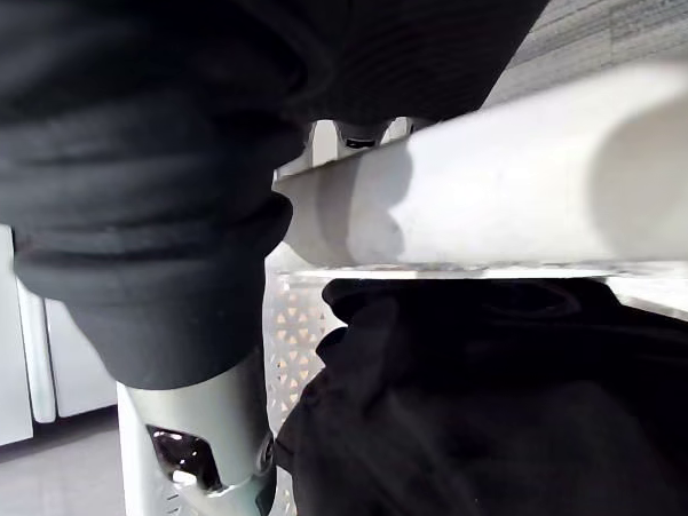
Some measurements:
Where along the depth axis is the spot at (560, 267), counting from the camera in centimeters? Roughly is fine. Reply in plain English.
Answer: The z-distance from the camera to the spot at (560, 267) is 7 cm.
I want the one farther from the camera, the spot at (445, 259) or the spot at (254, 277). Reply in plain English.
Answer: As for the spot at (445, 259) and the spot at (254, 277), the farther away is the spot at (445, 259).
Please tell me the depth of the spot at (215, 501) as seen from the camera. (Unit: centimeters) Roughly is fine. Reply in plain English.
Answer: Seen from the camera, the spot at (215, 501) lies at a depth of 7 cm.
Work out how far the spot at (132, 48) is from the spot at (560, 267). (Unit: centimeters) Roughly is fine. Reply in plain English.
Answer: Measured in 3D, the distance from the spot at (132, 48) to the spot at (560, 267) is 8 cm.
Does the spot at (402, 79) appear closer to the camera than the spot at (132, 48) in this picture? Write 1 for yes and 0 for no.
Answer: 0
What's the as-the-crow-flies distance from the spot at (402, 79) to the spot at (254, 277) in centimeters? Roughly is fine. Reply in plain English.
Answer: The segment joining the spot at (402, 79) and the spot at (254, 277) has a length of 5 cm.
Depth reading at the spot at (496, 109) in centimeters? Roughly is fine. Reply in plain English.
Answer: The spot at (496, 109) sits 7 cm from the camera.
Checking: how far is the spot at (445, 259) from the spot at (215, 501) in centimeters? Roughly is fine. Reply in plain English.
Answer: Straight-line distance, the spot at (445, 259) to the spot at (215, 501): 7 cm.
